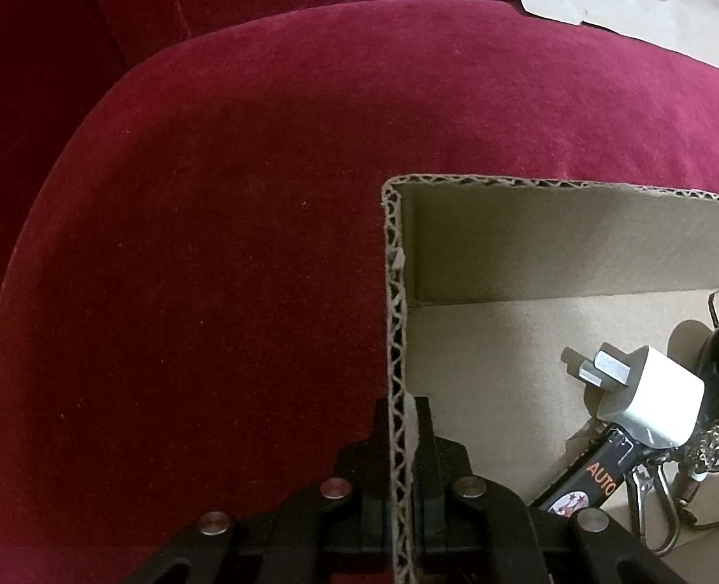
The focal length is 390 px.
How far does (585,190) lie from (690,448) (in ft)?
0.33

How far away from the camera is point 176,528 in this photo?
0.12m

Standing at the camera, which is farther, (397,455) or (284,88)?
(284,88)

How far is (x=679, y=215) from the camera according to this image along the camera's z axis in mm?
89

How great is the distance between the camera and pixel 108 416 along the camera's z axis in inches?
5.50

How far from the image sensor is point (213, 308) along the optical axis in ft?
0.51

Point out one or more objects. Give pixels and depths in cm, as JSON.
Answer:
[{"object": "black tag", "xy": [586, 483], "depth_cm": 9.8}, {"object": "cardboard box", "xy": [609, 245], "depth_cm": 10.6}]

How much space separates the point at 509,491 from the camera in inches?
2.84

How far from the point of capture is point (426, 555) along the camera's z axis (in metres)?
0.06

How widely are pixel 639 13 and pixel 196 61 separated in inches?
15.45

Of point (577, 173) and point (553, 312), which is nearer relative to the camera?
point (553, 312)

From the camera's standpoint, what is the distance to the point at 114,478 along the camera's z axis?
128mm

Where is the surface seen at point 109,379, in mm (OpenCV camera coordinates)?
(-113, 37, 147)

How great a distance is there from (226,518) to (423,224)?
86mm

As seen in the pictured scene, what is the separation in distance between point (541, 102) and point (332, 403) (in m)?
0.20

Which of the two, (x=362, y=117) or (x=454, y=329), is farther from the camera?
(x=362, y=117)

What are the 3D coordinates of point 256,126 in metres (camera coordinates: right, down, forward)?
(-0.059, -0.093, 0.202)

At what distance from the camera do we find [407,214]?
3.82 inches
